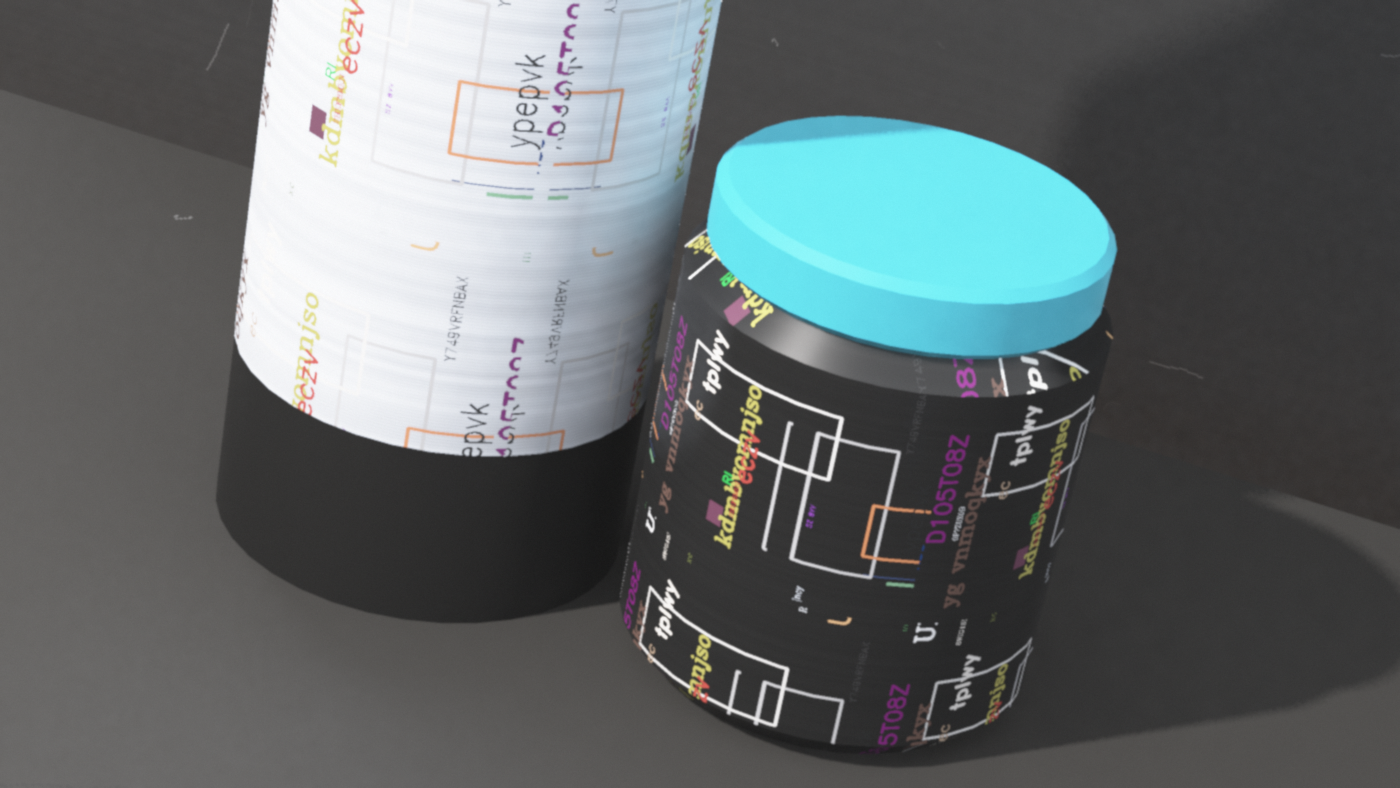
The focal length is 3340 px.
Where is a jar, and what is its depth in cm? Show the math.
Position in the image: (867, 432)
Opposite edges: (786, 742), (939, 128)
Span in the image = √((939 − 786)² + (742 − 128)²) = 633 px
True span ≈ 12.9 cm
Depth = focal length × true span ÷ span in the image = 3340 × 12.9 ÷ 633 = 68.1 cm
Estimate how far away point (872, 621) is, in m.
0.646
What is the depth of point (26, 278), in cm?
78.5
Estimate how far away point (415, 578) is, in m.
0.679
